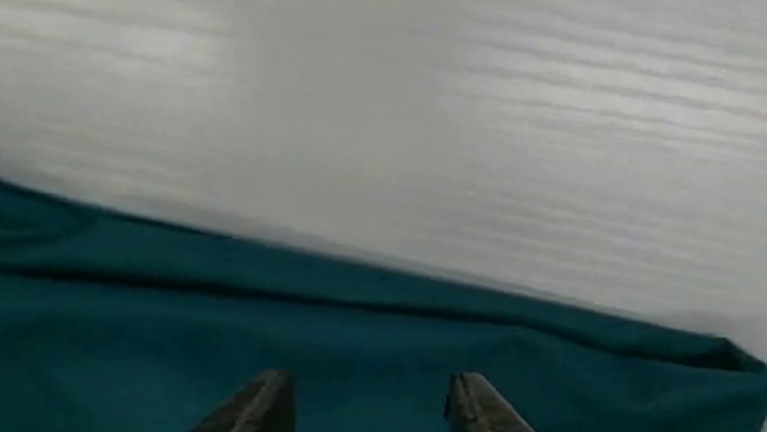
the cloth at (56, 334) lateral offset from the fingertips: Left 87 millimetres
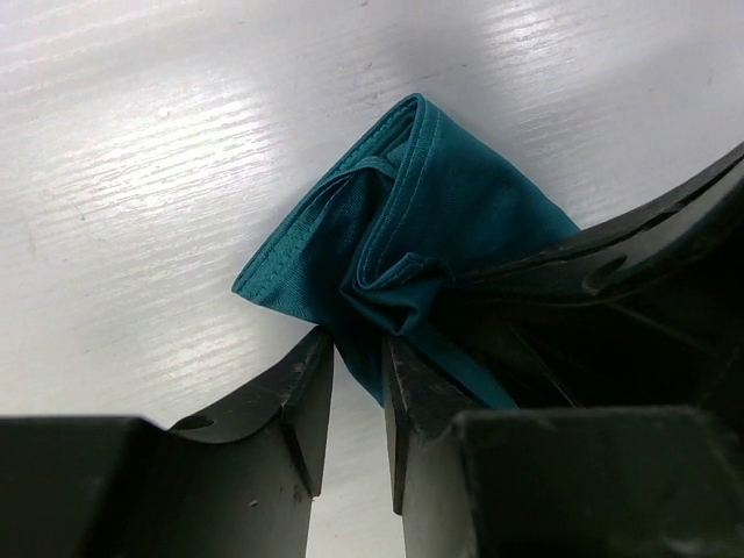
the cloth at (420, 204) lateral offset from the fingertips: Right 19 millimetres
